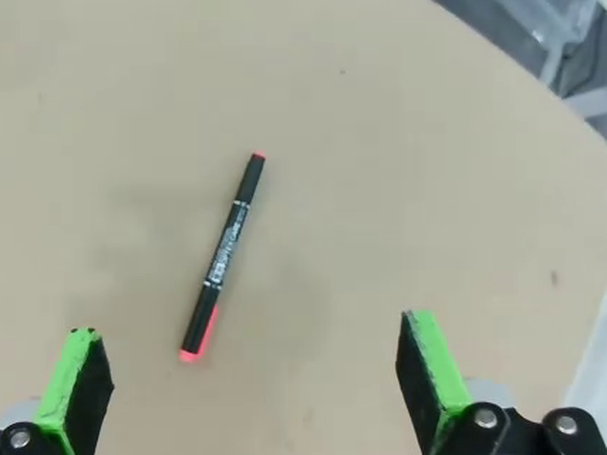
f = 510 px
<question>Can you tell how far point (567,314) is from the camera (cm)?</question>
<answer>About 39 cm</answer>
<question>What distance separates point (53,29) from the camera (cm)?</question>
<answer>About 28 cm</answer>
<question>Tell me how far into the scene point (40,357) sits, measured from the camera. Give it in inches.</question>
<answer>About 11 in</answer>
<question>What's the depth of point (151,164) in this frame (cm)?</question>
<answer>About 30 cm</answer>
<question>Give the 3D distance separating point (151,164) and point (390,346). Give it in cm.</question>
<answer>About 20 cm</answer>
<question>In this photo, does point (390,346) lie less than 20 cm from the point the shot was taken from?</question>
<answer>No</answer>
